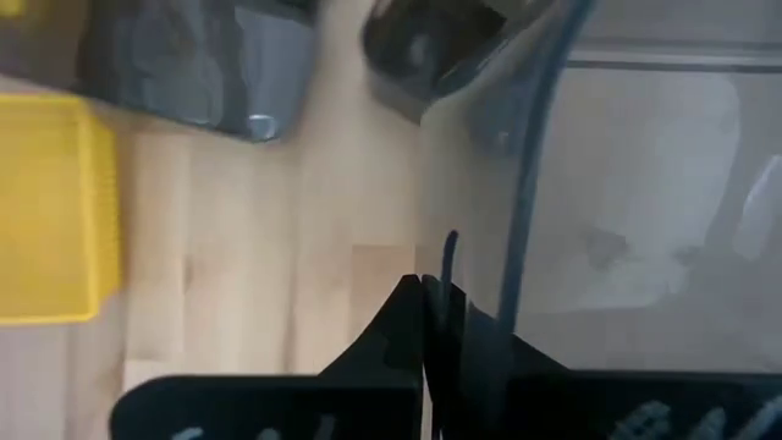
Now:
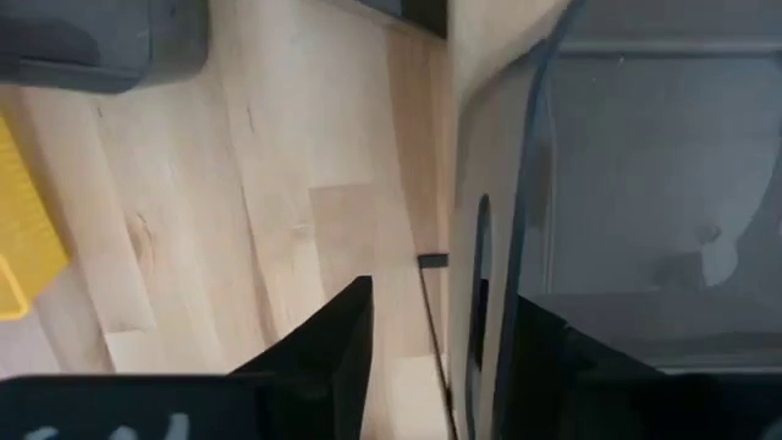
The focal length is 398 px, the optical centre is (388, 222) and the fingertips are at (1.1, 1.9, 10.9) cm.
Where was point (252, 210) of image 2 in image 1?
[299, 261]
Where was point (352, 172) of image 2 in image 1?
[390, 235]
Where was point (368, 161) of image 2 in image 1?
[403, 229]
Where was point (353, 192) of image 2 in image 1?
[389, 252]
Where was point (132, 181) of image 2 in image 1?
[205, 219]
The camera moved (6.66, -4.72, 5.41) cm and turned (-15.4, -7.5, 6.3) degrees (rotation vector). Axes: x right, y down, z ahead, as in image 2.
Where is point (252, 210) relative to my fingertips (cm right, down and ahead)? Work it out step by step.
Same point in image 1: (299, 261)
Lens distortion: small
Corrected for the turn = (299, 261) rotated by (15.4, 7.5, -6.3) degrees = (351, 160)
Parallax in x = 351 - 252 = 99 px
Pixels from centre = 351 - 388 = -37 px
Depth = (focal length · move right - pixels from centre · move ahead) / parallax = (398 · 6.66 - (-37) · 5.41) / 99 = (2650.68 - (-200.17)) / 99 = 2850.85 / 99 = 28.8 cm
Right of the camera = (x - centre x) · depth / focal length = (252 - 388) · 28.8 / 398 = -9.8 cm
Down from the camera = (y - centre y) · depth / focal length = (210 - 222) · 28.8 / 398 = -0.9 cm
Offset = (right, down, depth) - fingertips = (-9.8, -0.9, 28.8) - (1.1, 1.9, 10.9) = (-10.9, -2.8, 17.9) cm
Would closing now pinch that exact spot? no
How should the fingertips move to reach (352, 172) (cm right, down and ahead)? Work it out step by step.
Same point in image 1: (390, 235)
Lens distortion: small
Corrected for the turn = (390, 235) rotated by (15.4, 7.5, -6.3) degrees = (439, 123)
Parallax in x = 439 - 352 = 87 px
Pixels from centre = 439 - 388 = 51 px
Depth = (focal length · move right - pixels from centre · move ahead) / parallax = (398 · 6.66 - 51 · 5.41) / 87 = (2650.68 - 275.91) / 87 = 2374.77 / 87 = 27.3 cm
Right of the camera = (x - centre x) · depth / focal length = (352 - 388) · 27.3 / 398 = -2.5 cm
Down from the camera = (y - centre y) · depth / focal length = (172 - 222) · 27.3 / 398 = -3.4 cm
Offset = (right, down, depth) - fingertips = (-2.5, -3.4, 27.3) - (1.1, 1.9, 10.9) = (-3.6, -5.3, 16.4) cm
Would closing now pinch that exact spot? no
